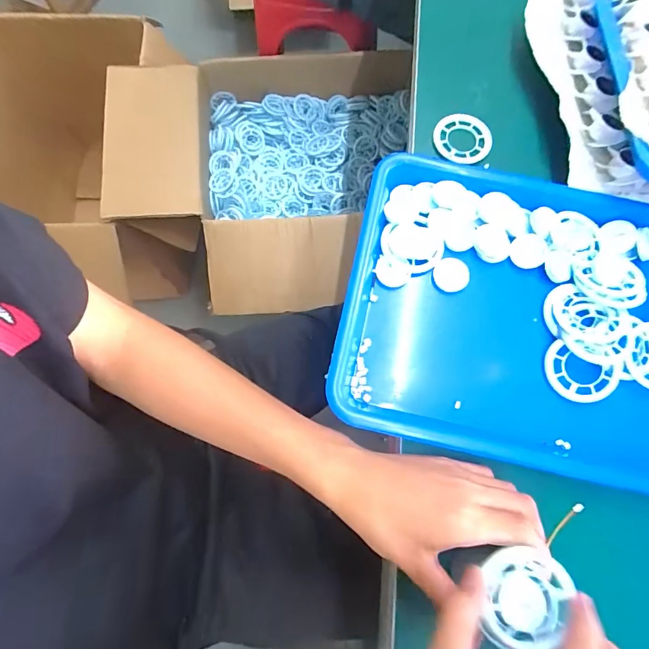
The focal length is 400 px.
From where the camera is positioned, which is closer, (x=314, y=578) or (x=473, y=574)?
(x=473, y=574)

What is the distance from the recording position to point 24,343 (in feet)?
0.907

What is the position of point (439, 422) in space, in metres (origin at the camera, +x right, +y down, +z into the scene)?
(0.096, 0.082, 0.337)

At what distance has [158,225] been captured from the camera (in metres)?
0.782

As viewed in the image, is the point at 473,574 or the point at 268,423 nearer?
the point at 473,574

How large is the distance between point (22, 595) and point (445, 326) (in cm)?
34.1

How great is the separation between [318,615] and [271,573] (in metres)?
0.075

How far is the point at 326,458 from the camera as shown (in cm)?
29.5

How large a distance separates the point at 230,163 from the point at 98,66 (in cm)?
43.1

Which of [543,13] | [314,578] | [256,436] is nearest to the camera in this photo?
[256,436]

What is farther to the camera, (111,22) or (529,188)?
(111,22)

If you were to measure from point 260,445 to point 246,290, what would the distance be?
48.9cm

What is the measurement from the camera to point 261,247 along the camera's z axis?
744mm

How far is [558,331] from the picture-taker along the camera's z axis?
351mm

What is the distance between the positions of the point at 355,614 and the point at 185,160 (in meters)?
1.069

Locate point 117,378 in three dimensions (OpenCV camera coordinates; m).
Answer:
(-0.174, 0.046, 0.339)

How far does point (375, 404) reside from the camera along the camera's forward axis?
33.8 centimetres

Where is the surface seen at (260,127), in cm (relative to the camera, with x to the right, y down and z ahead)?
(-14.5, -44.6, 91.1)

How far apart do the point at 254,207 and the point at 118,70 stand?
387 mm

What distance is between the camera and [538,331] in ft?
1.167

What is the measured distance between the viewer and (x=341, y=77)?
863 mm

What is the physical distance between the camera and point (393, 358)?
350 millimetres

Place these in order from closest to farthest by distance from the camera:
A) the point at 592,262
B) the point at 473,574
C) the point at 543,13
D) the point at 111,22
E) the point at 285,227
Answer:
1. the point at 473,574
2. the point at 592,262
3. the point at 543,13
4. the point at 285,227
5. the point at 111,22
